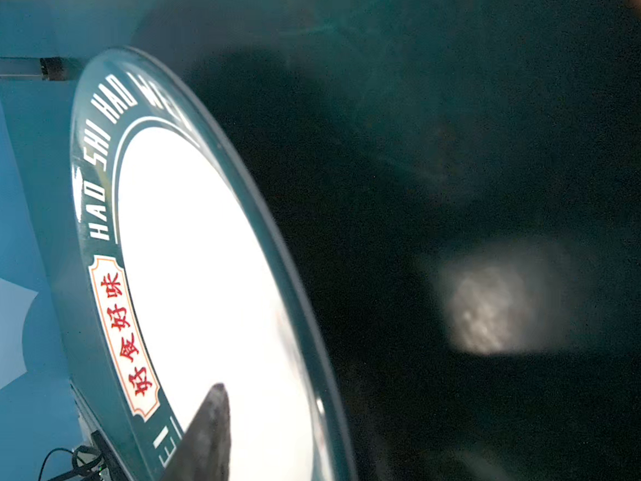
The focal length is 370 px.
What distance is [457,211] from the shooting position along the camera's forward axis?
72mm

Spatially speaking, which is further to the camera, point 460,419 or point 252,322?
point 252,322

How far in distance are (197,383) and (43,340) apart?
2.251 ft

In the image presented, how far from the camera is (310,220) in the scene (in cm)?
9.9

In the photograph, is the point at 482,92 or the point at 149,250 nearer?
the point at 482,92

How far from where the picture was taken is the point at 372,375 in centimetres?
9.8

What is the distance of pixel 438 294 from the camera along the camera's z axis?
7.9 cm

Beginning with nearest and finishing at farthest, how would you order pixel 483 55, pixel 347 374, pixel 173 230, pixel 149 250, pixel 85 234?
pixel 483 55 < pixel 347 374 < pixel 173 230 < pixel 149 250 < pixel 85 234

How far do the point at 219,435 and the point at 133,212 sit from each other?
11.1cm

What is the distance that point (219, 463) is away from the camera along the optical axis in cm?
8.1

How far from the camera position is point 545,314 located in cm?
6.7

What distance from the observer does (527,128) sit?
0.198ft

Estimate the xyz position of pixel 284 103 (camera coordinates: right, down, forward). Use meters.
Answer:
(-0.009, -0.033, 0.093)

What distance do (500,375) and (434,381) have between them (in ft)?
0.05

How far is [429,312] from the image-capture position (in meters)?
0.08

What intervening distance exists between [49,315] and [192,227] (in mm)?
708

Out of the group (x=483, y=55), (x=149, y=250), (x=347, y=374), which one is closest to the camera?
(x=483, y=55)

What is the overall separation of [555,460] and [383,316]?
0.04m

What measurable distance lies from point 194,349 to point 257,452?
0.05 metres

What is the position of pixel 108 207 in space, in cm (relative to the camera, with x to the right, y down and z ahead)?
(-10.3, -1.5, 16.8)

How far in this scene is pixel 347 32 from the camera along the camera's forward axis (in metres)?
0.07

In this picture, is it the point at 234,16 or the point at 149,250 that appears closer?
the point at 234,16

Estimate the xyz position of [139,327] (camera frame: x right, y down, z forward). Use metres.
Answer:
(-0.093, 0.041, 0.186)
